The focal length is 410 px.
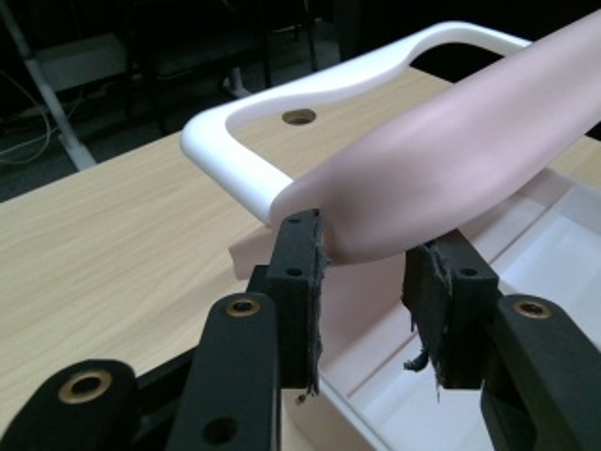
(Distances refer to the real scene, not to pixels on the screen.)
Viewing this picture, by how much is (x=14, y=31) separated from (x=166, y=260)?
1.383 meters

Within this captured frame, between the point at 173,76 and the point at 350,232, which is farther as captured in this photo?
the point at 173,76

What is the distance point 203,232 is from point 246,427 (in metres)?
0.397

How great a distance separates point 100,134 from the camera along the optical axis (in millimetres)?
1802

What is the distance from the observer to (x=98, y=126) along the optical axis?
184.4 cm

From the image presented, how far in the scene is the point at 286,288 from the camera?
0.246 ft

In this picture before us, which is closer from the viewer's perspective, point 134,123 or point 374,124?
point 374,124

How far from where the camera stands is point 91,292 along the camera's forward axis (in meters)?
0.385

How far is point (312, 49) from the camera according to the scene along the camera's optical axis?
2.162 metres

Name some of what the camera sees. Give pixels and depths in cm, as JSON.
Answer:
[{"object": "box", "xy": [590, 262], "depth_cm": 23.9}]

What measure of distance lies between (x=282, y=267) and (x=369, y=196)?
0.086 feet

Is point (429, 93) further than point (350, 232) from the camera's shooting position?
Yes

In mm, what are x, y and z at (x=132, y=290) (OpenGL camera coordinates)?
(-152, -59, -383)

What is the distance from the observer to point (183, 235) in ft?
1.409

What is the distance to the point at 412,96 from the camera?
2.034ft

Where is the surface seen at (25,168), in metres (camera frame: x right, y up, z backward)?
(-1.064, 0.223, -1.655)

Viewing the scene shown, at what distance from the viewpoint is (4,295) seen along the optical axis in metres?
0.388

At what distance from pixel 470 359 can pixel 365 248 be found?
0.032 meters
